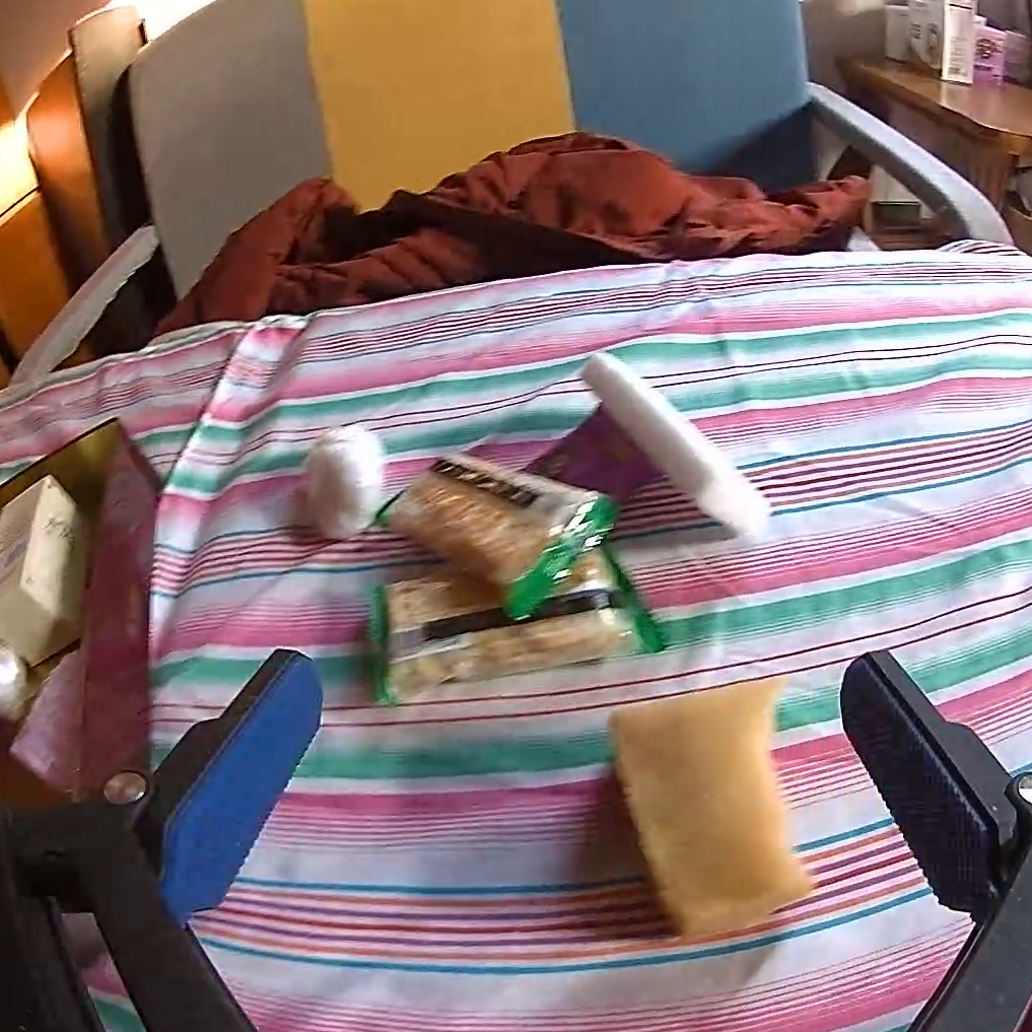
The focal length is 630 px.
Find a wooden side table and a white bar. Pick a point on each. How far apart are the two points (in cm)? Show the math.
Wooden side table: at (1021, 127), depth ≈ 64.4 cm
White bar: at (676, 446), depth ≈ 25.0 cm
Gap in the image plane ≈ 78.8 cm
Depth gap = 64.4 - 25.0 = 39.4 cm
Total distance = √(gap in the image plane² + depth gap²) = √(78.8² + 39.4²) = 88.1 cm
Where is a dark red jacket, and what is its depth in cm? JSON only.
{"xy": [503, 218], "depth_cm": 50.8}
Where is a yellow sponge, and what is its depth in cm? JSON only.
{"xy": [711, 802], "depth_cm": 15.1}
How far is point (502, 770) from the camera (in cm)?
20.9
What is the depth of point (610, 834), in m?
0.188
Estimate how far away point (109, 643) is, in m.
0.215
